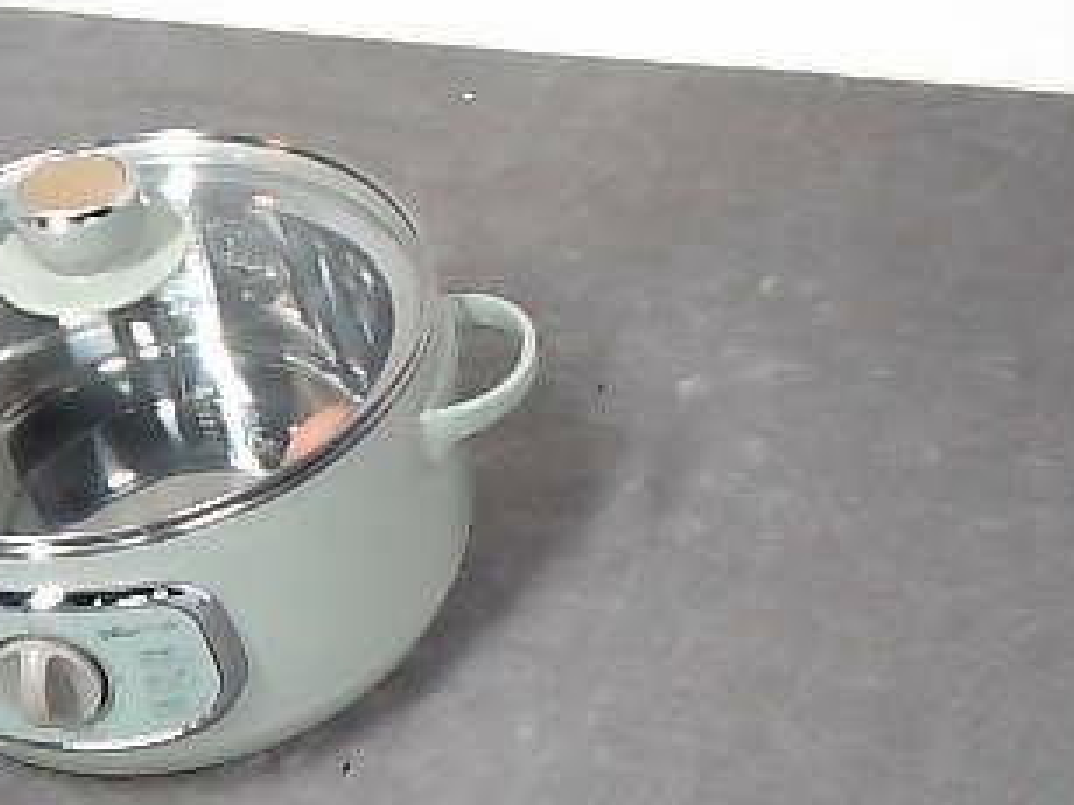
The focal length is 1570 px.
[request] Which of the knob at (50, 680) or the pot at (120, 411) would need the larger backdrop to be photographed in full?
[reply] the pot
[request] If y grows downward from the top of the photo, does the lid have a bigger y than the knob?
[reply] no
[request] Starting from the centre of the picture, which direction leads toward the lid, right or left?
[reply] left
[request] Compared with the pot at (120, 411), is the knob the object that calls for a wider grip from the robot hand?
[reply] no
[request] Would the lid be on the left or right hand side of a person looking over the camera's shoulder?
[reply] left
